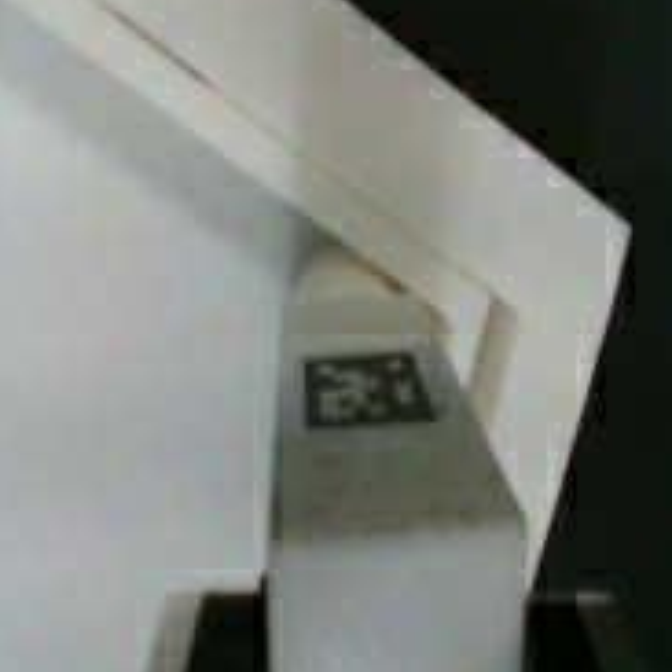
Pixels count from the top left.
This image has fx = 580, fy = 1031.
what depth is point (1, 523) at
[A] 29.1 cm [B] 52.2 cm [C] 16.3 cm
C
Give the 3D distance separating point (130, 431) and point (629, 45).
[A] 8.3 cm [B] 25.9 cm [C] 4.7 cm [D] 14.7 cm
D
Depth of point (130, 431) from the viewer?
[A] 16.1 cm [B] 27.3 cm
A
